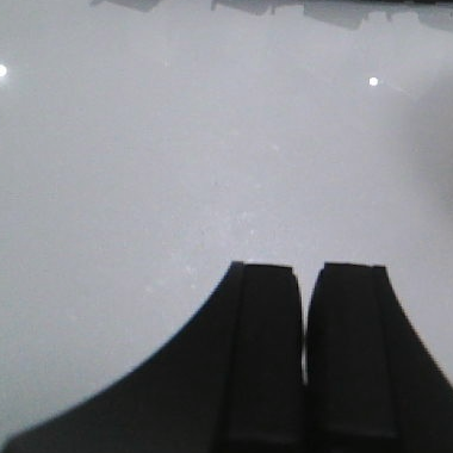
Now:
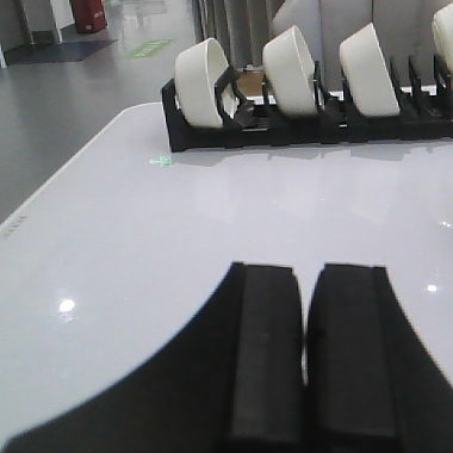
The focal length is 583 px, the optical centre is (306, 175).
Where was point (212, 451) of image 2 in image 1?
on the gripper
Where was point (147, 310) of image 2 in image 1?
[72, 212]
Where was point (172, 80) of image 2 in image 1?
out of view
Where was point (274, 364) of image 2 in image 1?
on the gripper
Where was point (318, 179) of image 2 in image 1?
[265, 46]
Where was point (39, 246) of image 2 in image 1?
out of view
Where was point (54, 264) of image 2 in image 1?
out of view
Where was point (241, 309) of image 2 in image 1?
on the gripper
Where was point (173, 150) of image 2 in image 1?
out of view
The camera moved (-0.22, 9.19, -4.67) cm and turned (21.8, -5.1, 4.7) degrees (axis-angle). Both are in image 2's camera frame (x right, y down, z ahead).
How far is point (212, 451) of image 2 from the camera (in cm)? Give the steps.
Same point in image 1: it moves with the camera, so can't triangulate
Estimated depth ≈ 6.5 cm
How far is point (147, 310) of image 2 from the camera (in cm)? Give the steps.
Same point in image 1: (72, 212)
Lens distortion: small
With the camera's turn undone = (72, 212) rotated by (-21.8, 5.1, -4.7) degrees = (123, 466)
Disparity in y = 466 - 310 = 156 px
Pixels from centre = 466 - 175 = 291 px
Depth = (focal length · move down - pixels from centre · move ahead) / disparity = (583 · 9.19 - 291 · (-4.67)) / 156 = (5357.77 - (-1358.97)) / 156 = 6716.74 / 156 = 43.1 cm
